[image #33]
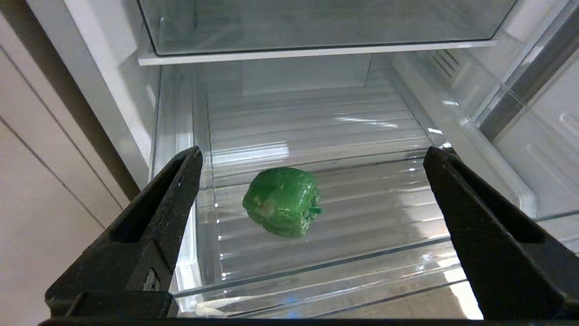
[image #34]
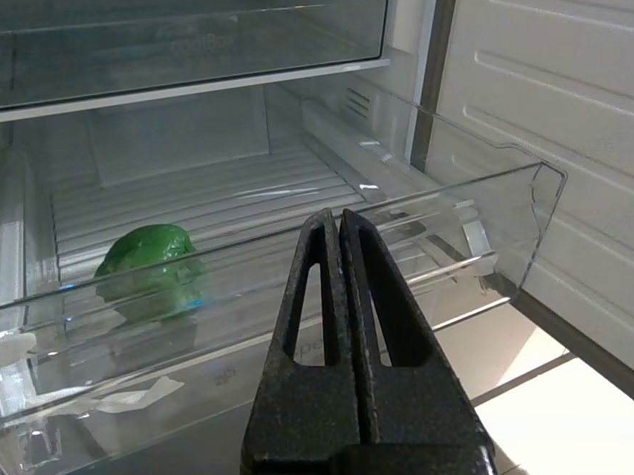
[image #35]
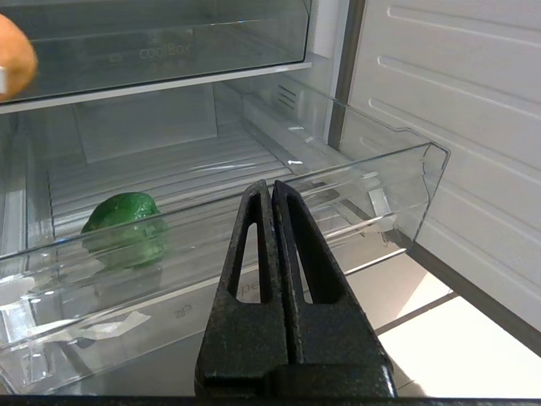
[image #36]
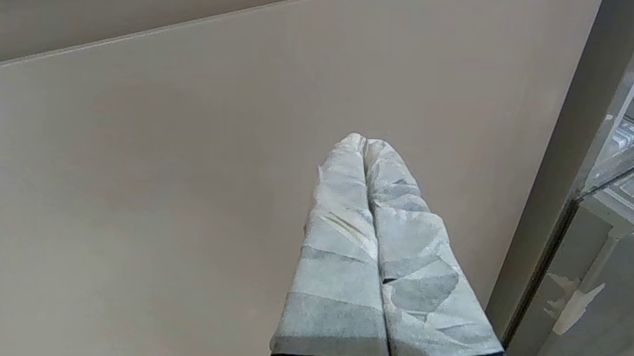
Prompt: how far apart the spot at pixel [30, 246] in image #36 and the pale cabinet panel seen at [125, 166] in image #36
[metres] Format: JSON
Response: {"value_m": 0.069}

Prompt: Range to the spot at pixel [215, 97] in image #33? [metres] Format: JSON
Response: {"value_m": 0.461}

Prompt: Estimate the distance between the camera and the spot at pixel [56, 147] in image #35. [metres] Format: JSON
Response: {"value_m": 0.510}

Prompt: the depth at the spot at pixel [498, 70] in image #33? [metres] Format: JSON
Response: {"value_m": 0.356}

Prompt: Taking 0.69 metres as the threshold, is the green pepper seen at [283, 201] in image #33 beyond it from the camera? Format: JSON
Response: {"value": false}

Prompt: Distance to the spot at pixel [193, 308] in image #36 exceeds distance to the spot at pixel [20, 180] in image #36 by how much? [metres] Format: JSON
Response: {"value_m": 0.125}

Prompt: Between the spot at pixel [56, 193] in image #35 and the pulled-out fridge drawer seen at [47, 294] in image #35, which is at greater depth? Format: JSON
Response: {"value": "spot at pixel [56, 193] in image #35"}

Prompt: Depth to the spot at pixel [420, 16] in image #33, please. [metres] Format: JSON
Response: {"value_m": 0.332}

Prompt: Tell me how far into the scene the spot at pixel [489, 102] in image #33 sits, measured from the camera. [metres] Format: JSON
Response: {"value_m": 0.373}

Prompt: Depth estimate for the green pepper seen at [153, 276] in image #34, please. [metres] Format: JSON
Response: {"value_m": 0.238}

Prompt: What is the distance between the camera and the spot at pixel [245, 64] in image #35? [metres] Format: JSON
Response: {"value_m": 0.457}

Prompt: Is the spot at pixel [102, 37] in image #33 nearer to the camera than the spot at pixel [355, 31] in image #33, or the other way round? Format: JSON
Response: {"value": "spot at pixel [102, 37] in image #33"}

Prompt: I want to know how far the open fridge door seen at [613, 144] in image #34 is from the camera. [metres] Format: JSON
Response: {"value_m": 0.341}

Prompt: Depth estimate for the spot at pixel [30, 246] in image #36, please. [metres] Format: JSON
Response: {"value_m": 0.257}

